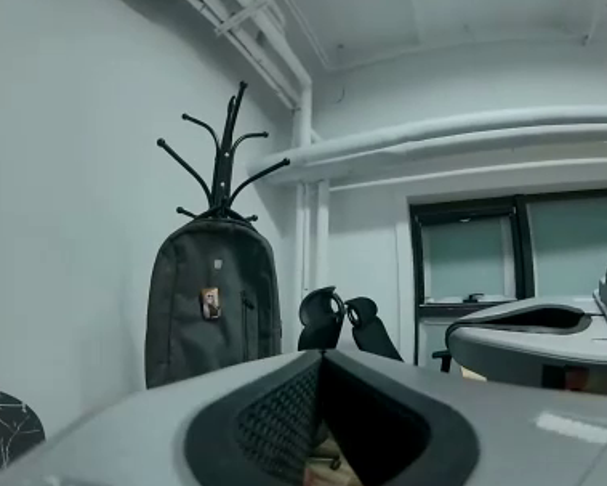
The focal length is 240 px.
Less than 400cm between the lens and pixel (510, 185)? (yes/no)

Yes

Less than 100cm between the lens and pixel (258, 331)? (yes/no)

Yes

Less than 300cm between the lens and pixel (156, 42)? (yes/no)

Yes

Less than 20cm between the lens and pixel (476, 347)? (yes/no)

Yes

Less than 300cm between the lens and pixel (133, 350)? (yes/no)

Yes

